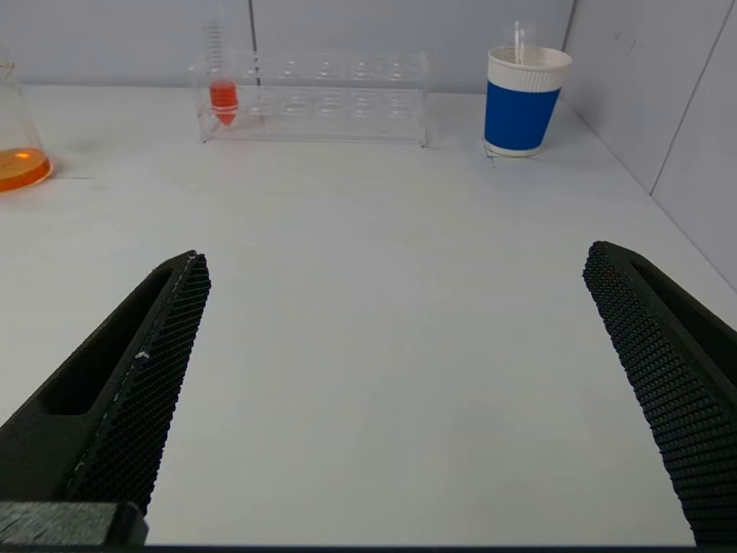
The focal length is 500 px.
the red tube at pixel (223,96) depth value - 51 centimetres
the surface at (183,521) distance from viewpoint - 21 centimetres
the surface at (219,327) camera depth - 30 centimetres
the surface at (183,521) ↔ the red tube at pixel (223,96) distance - 42 centimetres
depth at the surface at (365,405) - 26 centimetres
